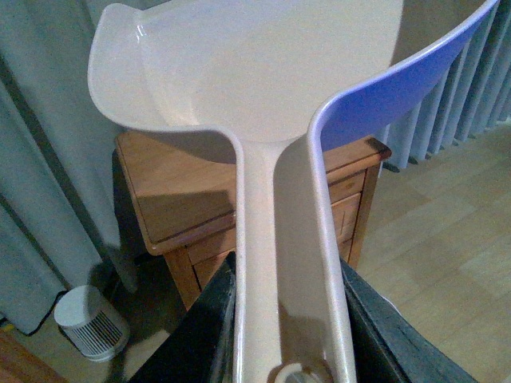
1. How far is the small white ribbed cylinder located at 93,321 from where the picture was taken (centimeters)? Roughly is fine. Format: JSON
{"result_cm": 75}
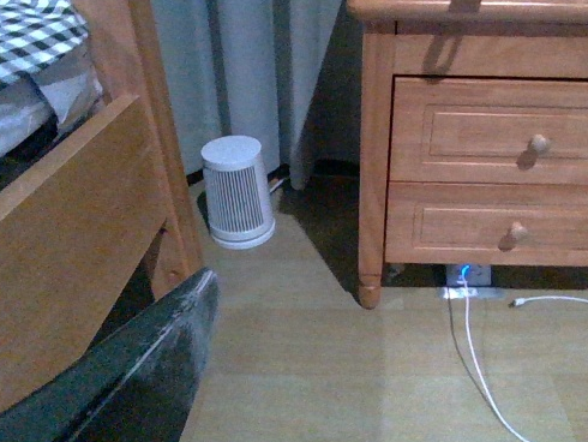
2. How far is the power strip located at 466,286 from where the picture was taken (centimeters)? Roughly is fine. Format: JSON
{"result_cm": 82}
